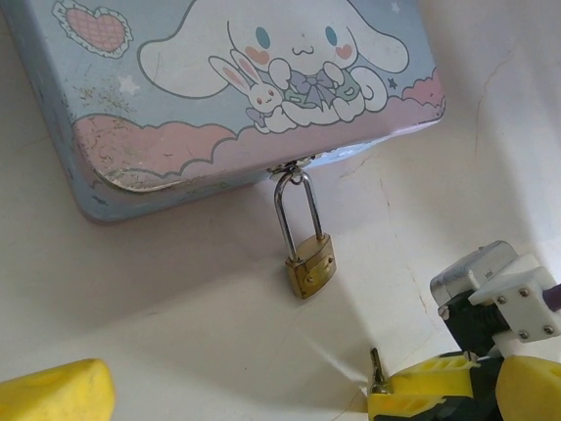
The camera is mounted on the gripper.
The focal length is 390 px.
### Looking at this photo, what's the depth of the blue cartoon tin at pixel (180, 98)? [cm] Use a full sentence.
In this image, the depth of the blue cartoon tin at pixel (180, 98) is roughly 12 centimetres.

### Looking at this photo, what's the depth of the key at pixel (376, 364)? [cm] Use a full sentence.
In this image, the depth of the key at pixel (376, 364) is roughly 24 centimetres.

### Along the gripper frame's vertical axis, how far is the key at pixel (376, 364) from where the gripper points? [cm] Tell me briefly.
Go 11 centimetres down.

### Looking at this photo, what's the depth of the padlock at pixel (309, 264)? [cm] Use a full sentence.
In this image, the depth of the padlock at pixel (309, 264) is roughly 21 centimetres.

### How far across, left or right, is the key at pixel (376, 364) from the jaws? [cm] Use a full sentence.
Seen from the wrist camera, the key at pixel (376, 364) is offset from the fingertips by 5 centimetres to the right.

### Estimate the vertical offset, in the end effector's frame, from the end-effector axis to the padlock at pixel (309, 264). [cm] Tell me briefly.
You'd move 3 centimetres down.

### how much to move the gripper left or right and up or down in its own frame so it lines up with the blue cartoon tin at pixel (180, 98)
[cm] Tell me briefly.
Shift 4 centimetres to the left and 6 centimetres up.

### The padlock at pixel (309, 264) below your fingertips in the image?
No.

